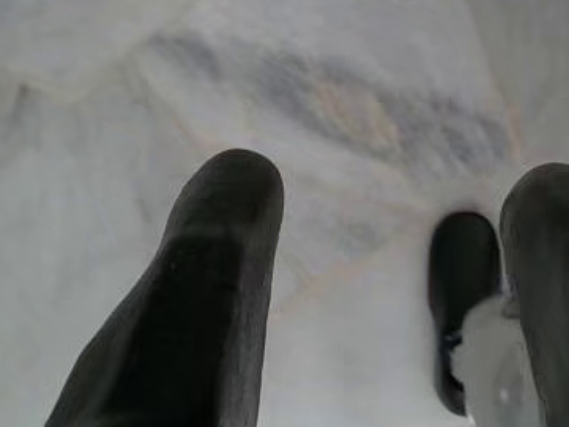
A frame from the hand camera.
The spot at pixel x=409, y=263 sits 642 millimetres from the camera.
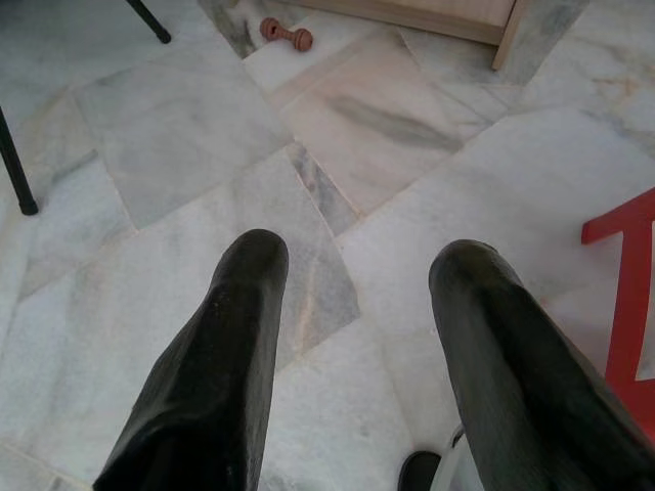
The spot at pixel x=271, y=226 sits 688 millimetres from the camera.
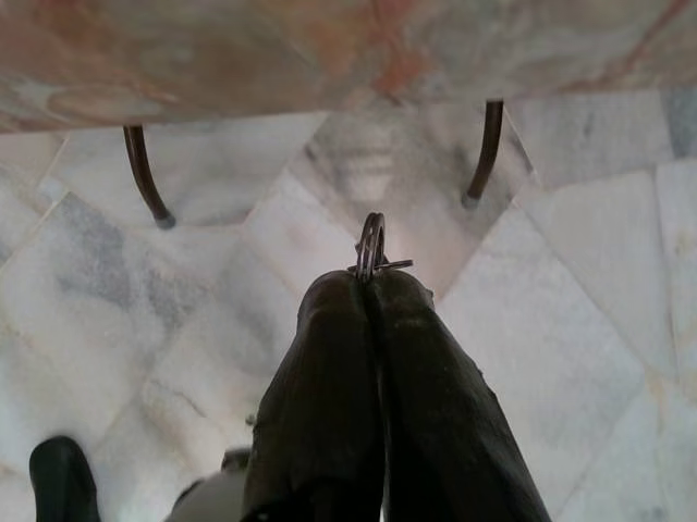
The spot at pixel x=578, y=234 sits 698 millimetres from the camera.
